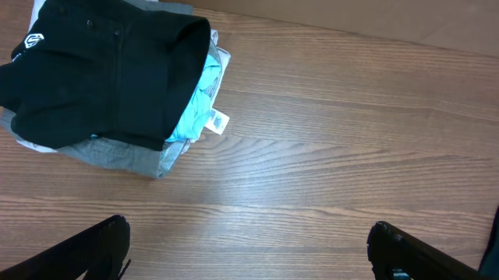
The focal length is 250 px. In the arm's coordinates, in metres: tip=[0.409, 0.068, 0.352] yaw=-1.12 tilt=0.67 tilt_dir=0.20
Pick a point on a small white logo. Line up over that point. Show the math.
Small white logo: at (33, 40)
Where the gripper would land: (208, 197)
Offset right in the image ≈ -0.222 m
Offset up in the image ≈ 0.188 m
Image right, in the arm's axes = (cos(yaw), sin(yaw)) = (cos(-1.12), sin(-1.12)) = (0.436, -0.900)
Image up, in the arm's axes = (-sin(yaw), cos(yaw)) = (0.900, 0.436)
Move = offset right × image right + offset up × image up = -0.222 × (0.436, -0.900) + 0.188 × (0.900, 0.436) = (0.072, 0.282) m
Goal = tip + move = (0.409, 0.068) + (0.072, 0.282) = (0.481, 0.350) m
Distance to move = √(0.072² + 0.282²) = 0.291 m
Lined up to begin with (within 0.02 m)? 0.291 ≥ 0.02, so no
